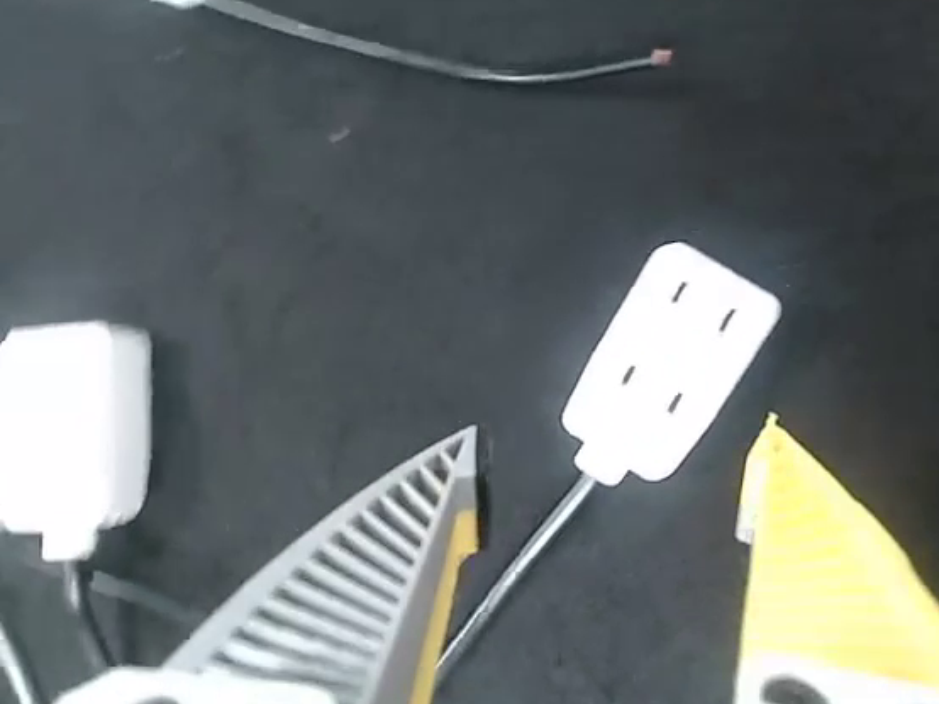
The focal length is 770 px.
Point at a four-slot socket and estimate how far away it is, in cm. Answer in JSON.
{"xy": [670, 360], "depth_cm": 17.8}
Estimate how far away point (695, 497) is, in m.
0.19
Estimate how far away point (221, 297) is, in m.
0.21
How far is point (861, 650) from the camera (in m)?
0.08
